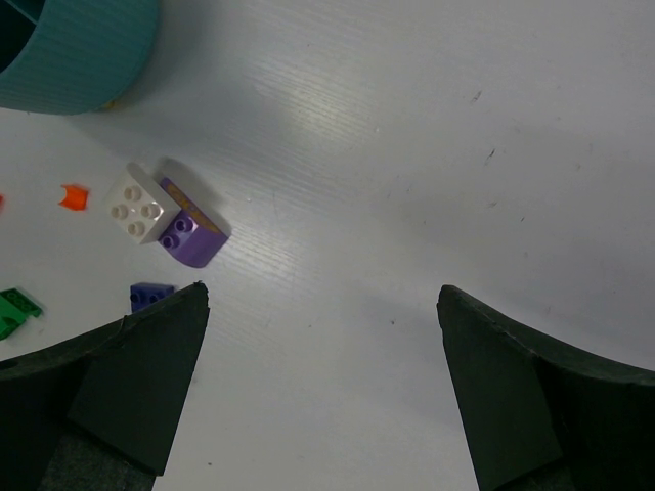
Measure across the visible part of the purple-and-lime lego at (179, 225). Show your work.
True size ≈ 3.5 cm
Edges: (161, 244), (198, 208)
Size in pixels = √((198 - 161)² + (244 - 208)²) = 52 px
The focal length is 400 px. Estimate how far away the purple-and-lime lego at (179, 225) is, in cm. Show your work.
Distance from the camera = focal length · true size / size in pixels = 400 · 3.5 / 52 = 26.9 cm
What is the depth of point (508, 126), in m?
0.239
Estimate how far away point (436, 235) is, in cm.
25.8
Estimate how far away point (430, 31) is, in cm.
24.1
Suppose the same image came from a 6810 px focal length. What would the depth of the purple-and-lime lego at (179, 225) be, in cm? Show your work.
Distance from the camera = focal length · true size / size in pixels = 6810 · 3.5 / 52 = 458.4 cm
